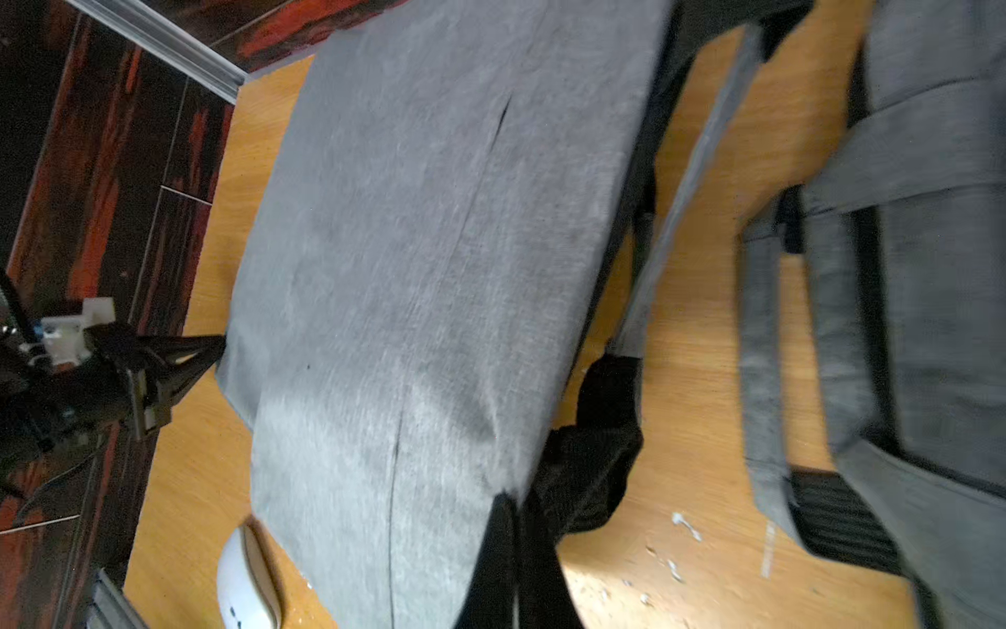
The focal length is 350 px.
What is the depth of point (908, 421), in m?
0.138
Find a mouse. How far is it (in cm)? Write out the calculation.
Position in the image: (245, 577)
Endpoints: (216, 574), (275, 571)
Apparent span = sqrt((275 - 216)**2 + (574 - 571)**2) = 59 px
Real span ~ 5.7 cm
Distance = focal length * real span / apparent span = 350 * 5.7 / 59 = 33.8 cm
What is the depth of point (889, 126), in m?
0.150
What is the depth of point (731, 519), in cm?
18.5
